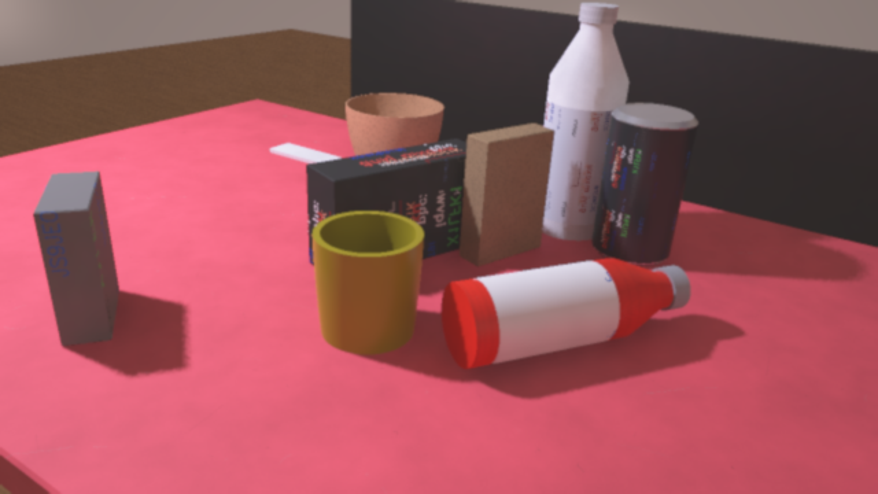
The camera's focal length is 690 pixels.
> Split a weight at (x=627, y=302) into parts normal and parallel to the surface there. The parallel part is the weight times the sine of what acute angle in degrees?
Approximately 65°.
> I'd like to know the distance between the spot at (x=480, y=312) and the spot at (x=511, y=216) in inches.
Approximately 6.7 inches.
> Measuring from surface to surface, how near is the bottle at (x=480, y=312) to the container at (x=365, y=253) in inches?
Approximately 0.6 inches.
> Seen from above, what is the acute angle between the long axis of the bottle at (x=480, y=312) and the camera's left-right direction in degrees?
Approximately 22°.
